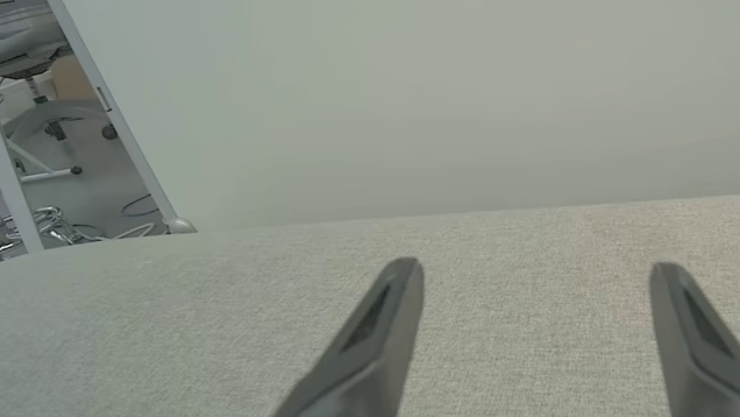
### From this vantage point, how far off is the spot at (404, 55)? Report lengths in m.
0.67 m

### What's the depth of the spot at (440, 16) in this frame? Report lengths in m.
0.62 m

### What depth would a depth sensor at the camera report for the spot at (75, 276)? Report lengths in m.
0.57 m

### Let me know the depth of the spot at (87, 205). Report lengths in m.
2.20 m

